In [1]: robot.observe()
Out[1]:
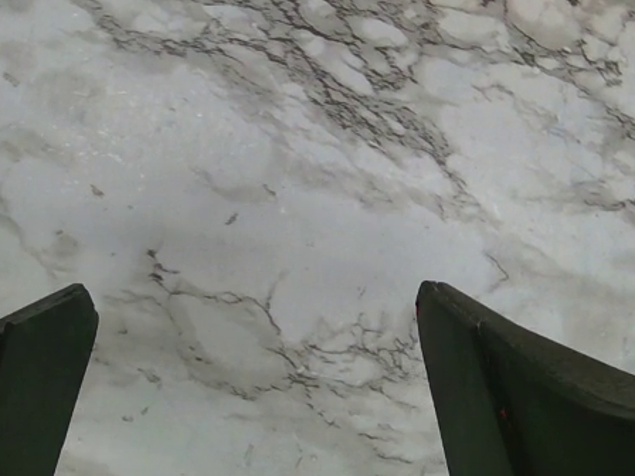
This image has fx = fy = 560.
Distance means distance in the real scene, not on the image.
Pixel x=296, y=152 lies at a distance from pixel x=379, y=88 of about 0.045 meters.
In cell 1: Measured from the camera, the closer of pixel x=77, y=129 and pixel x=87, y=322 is pixel x=87, y=322.
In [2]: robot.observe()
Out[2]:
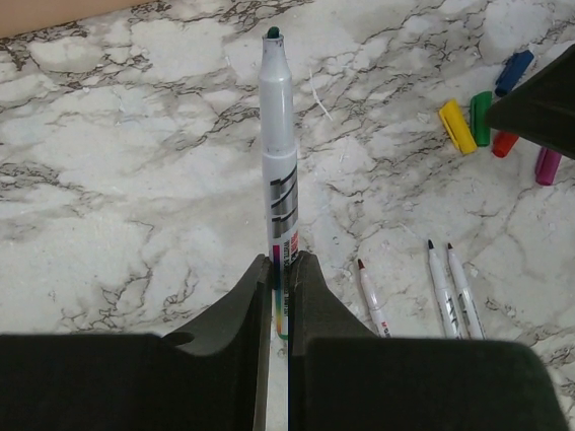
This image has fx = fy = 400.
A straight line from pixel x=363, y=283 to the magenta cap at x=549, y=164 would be 0.181 meters long.
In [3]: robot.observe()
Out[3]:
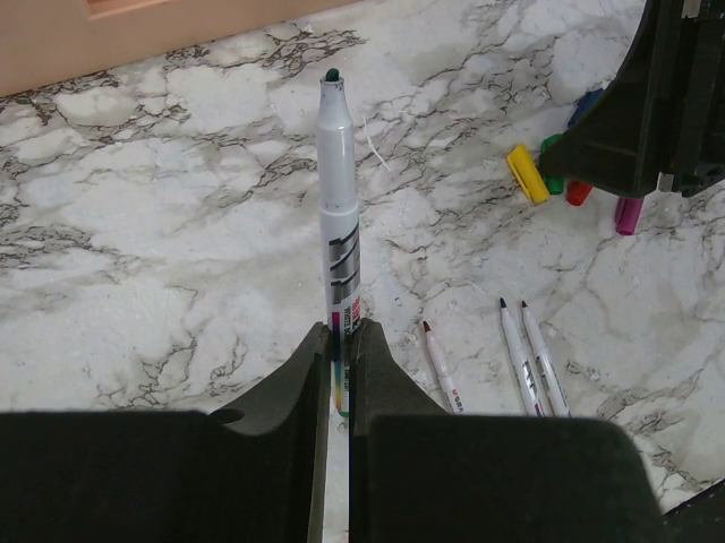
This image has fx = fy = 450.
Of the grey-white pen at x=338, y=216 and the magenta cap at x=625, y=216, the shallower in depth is the grey-white pen.
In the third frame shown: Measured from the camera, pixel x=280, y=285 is 0.262 meters away.
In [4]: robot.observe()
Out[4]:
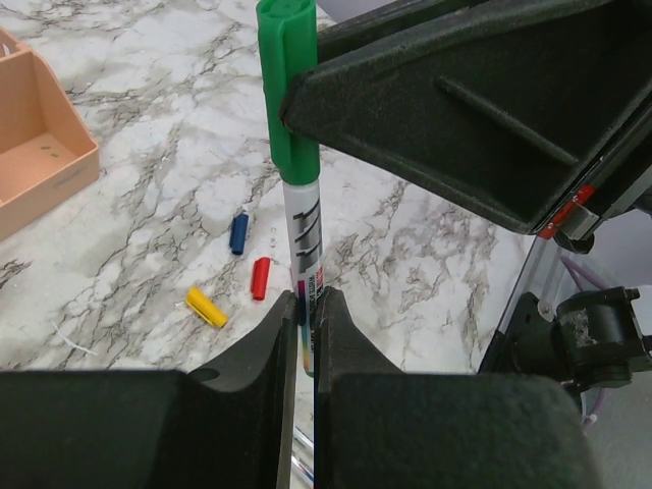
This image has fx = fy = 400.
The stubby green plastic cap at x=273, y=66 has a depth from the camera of 0.082 meters.
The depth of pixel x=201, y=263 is 0.362 meters.
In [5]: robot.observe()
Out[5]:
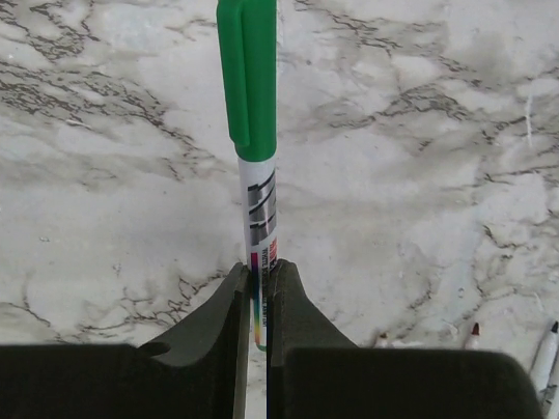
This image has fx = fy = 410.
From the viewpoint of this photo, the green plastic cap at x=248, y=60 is 0.086 meters away.
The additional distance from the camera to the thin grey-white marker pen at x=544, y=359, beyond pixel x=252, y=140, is 0.140 meters.
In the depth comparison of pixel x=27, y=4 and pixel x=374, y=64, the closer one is pixel x=27, y=4.
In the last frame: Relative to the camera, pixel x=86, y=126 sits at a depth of 0.160 meters.
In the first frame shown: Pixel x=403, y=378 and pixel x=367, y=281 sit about 0.048 meters from each other.
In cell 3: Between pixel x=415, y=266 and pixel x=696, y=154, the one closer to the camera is pixel x=696, y=154.
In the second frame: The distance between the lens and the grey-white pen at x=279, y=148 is 0.107 meters.
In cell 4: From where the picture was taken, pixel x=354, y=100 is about 0.086 meters away.
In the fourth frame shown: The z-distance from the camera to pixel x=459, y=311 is 0.479 meters.
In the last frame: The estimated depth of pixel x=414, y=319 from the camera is 0.219 meters.
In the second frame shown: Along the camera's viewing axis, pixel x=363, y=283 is 0.269 meters out.
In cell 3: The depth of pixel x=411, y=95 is 0.293 meters.
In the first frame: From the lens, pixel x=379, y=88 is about 0.237 meters away.
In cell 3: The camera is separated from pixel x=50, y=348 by 0.230 meters.
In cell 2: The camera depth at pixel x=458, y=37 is 0.303 meters.
